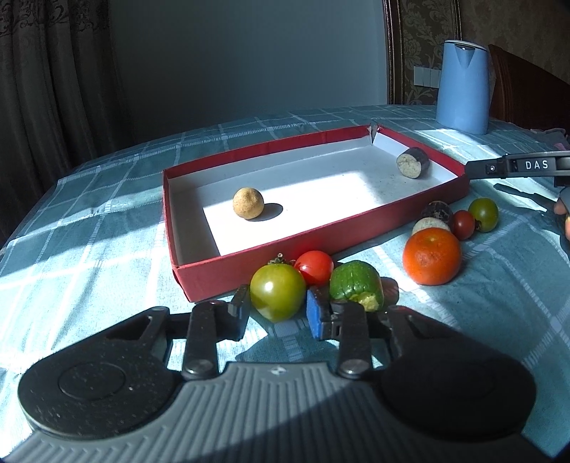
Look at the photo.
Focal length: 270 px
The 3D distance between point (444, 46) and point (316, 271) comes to 670 millimeters.
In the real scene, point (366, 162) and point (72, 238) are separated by 392 millimeters, point to point.
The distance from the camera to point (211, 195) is 294 millimeters.
